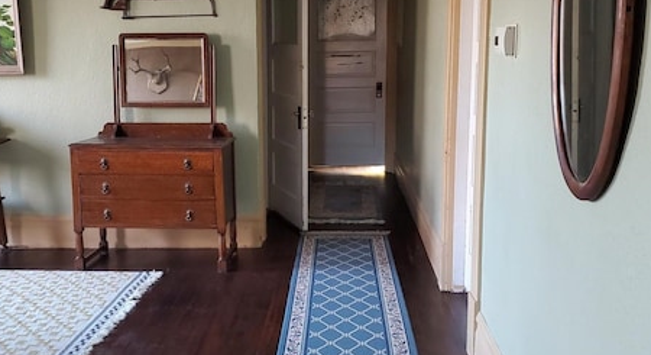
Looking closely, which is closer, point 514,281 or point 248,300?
point 514,281

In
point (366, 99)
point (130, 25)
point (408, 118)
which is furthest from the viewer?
point (366, 99)

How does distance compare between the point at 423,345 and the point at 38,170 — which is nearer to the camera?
the point at 423,345

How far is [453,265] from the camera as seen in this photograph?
3456mm

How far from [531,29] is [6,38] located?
11.2 ft

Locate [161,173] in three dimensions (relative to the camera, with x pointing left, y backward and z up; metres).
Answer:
(0.97, -3.69, 0.03)

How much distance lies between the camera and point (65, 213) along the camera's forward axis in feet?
14.0

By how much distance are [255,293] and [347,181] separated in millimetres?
3014

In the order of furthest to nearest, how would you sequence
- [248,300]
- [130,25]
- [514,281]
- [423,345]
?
[130,25] → [248,300] → [423,345] → [514,281]

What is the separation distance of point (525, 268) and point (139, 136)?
2812mm

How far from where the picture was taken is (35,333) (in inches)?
114

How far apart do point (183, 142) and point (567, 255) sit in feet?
8.62

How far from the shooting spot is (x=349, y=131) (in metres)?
6.87

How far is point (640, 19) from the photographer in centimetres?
121

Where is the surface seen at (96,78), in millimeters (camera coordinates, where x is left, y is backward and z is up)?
(1509, -4071, 647)

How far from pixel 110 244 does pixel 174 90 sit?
3.79 ft

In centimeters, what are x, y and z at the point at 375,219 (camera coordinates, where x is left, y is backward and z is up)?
(-39, -494, -32)

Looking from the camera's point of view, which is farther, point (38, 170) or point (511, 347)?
point (38, 170)

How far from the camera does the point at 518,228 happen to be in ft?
6.85

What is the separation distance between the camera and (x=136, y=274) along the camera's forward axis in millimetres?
3713

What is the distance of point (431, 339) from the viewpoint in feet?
9.50

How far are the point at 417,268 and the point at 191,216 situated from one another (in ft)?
4.55

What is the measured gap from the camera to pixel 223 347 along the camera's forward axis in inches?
110
